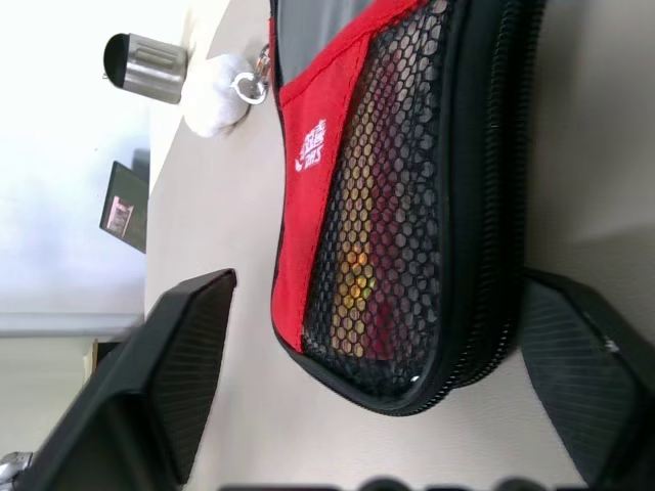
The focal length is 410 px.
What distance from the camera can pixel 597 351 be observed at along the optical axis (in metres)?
0.067

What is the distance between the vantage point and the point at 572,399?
7.4 centimetres

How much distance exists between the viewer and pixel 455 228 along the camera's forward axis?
0.290 feet

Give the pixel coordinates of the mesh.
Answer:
(359, 277)

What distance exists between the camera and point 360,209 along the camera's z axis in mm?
127

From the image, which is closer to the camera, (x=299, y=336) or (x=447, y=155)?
(x=447, y=155)

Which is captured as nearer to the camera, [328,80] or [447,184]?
[447,184]

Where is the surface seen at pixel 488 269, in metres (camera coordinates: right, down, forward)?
(0.037, 0.005, 0.089)

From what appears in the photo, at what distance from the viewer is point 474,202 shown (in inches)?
3.46

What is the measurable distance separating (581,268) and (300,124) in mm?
125

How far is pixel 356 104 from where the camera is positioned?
0.133m

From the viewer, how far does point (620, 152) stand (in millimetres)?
86

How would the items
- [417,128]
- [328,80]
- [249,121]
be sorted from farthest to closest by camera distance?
[249,121] > [328,80] > [417,128]

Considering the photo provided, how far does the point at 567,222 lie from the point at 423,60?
0.167 ft

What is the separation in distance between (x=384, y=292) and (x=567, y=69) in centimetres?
7.0

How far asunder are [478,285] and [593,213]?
0.031 meters

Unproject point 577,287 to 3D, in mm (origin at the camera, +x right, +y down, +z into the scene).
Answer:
(50, 8, 78)

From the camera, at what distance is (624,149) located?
8.6cm
